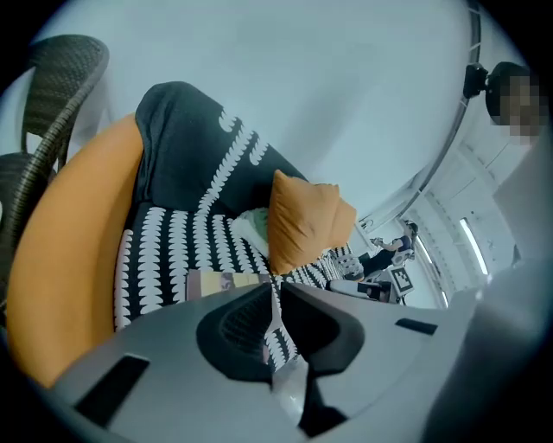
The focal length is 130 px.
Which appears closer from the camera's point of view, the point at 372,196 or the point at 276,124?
the point at 276,124

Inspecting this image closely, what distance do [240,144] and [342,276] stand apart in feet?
4.368

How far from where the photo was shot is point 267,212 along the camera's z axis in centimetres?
55.3

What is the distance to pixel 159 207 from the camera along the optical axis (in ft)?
1.011

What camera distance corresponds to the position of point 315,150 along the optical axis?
0.553m

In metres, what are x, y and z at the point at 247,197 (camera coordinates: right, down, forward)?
(-0.105, -0.081, 0.487)

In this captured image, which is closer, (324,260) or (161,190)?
(161,190)

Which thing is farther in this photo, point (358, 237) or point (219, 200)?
point (358, 237)

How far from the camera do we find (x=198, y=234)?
1.177ft

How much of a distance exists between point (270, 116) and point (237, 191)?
282mm

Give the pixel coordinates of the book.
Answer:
(220,282)

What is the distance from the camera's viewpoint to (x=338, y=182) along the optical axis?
2.720 feet

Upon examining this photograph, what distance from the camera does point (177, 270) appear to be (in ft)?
0.816

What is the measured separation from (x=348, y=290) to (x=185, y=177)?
1.544ft

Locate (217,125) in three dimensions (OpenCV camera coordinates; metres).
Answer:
(-0.150, -0.242, 0.283)

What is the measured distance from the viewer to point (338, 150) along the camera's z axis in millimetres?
596

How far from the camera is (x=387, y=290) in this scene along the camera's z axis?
0.208m

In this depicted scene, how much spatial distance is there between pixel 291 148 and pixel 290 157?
45mm
